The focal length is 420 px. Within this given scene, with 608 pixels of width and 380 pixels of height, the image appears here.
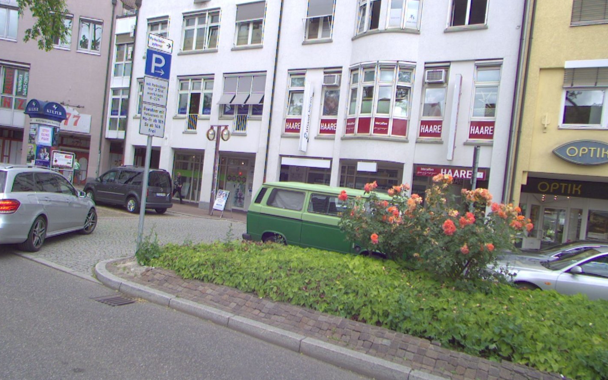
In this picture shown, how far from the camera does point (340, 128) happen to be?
61.1 feet

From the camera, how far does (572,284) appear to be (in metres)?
7.58

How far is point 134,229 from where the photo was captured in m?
12.5

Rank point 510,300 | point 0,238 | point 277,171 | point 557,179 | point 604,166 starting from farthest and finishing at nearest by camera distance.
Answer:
point 277,171 > point 557,179 > point 604,166 > point 0,238 > point 510,300

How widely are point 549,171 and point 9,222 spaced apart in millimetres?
15704

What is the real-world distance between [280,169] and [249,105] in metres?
3.47

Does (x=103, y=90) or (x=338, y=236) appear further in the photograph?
(x=103, y=90)

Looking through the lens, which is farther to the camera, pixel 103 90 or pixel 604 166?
pixel 103 90

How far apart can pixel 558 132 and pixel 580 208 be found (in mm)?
3623

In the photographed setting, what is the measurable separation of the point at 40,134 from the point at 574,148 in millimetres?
21040

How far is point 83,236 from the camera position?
9.88 metres

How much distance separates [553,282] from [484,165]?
8.88m

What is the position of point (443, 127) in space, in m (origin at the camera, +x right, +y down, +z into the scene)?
(5.38, -2.32, 16.82)

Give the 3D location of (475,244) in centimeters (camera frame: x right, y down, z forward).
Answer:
(202, 62, 512)

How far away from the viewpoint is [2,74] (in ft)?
86.4

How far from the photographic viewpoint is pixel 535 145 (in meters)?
15.3

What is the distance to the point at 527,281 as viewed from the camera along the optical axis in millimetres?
7883

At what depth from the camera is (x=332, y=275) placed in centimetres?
568

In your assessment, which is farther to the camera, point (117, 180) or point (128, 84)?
point (128, 84)

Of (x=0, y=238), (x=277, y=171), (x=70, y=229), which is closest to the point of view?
(x=0, y=238)

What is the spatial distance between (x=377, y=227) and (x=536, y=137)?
1139 centimetres

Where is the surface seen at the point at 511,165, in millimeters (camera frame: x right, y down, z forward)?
(7330, -824, 15530)

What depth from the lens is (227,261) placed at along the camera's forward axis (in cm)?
606
